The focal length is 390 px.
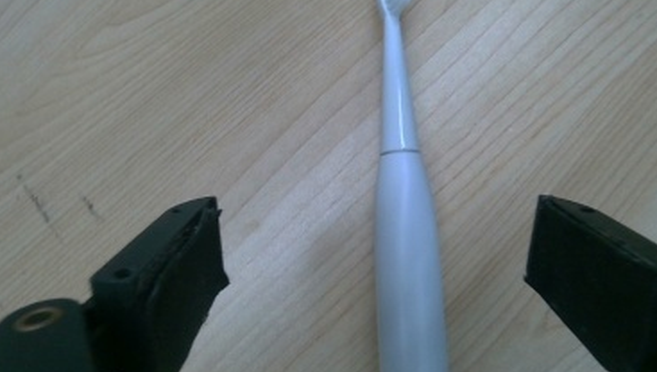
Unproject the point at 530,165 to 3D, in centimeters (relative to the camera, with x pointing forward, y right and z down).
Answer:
(15.7, 8.3, -0.8)

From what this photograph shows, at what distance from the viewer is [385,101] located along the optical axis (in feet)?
0.513

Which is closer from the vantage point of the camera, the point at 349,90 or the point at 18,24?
the point at 349,90

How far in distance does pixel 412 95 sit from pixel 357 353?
0.111 metres

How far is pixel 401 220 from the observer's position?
143 mm

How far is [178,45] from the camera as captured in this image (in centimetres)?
18.7

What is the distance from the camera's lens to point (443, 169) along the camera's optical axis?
0.531ft

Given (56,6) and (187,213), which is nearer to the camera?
(187,213)

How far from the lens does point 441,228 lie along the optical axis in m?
0.159

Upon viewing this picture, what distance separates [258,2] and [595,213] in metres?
0.164

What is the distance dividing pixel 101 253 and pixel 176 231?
12.9 cm

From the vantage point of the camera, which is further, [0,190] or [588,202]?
[0,190]

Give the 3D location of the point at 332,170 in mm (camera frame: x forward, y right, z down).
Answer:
(169, 2, -6)

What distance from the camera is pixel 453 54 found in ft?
0.549

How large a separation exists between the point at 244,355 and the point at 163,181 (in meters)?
0.086

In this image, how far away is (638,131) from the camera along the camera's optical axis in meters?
0.153

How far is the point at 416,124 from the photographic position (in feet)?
0.508

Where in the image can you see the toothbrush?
[410, 276]
